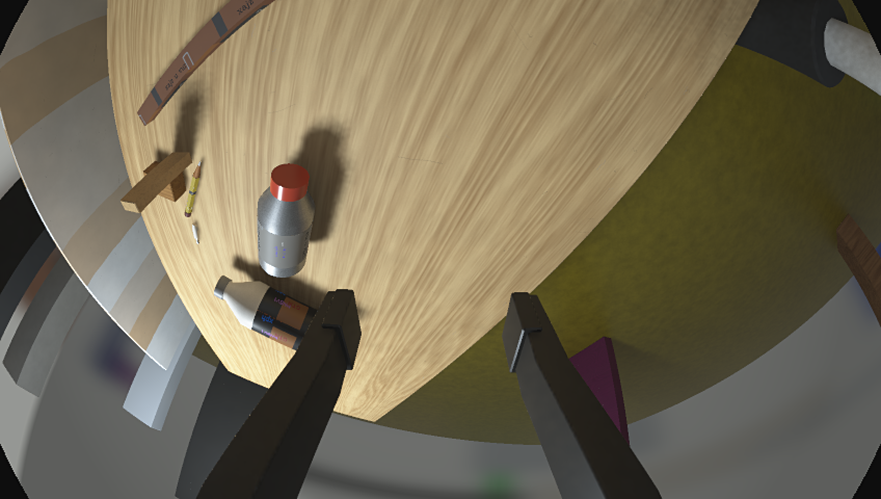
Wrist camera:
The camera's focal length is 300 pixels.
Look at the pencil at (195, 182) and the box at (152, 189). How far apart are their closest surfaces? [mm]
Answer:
8
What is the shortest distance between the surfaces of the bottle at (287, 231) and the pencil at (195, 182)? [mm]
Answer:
90
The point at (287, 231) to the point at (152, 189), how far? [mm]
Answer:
145
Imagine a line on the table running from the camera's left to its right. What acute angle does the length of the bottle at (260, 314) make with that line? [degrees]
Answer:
33
